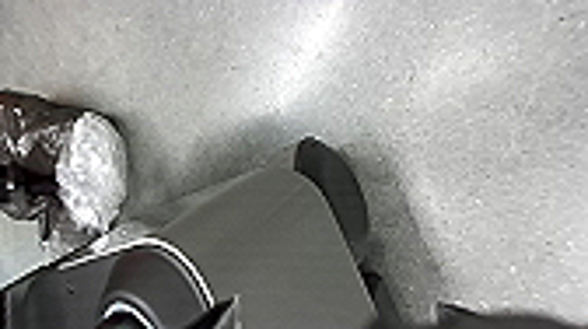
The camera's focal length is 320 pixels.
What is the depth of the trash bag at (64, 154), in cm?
57.0
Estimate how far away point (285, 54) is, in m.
0.412
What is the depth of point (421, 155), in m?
0.351
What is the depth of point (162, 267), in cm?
16.0
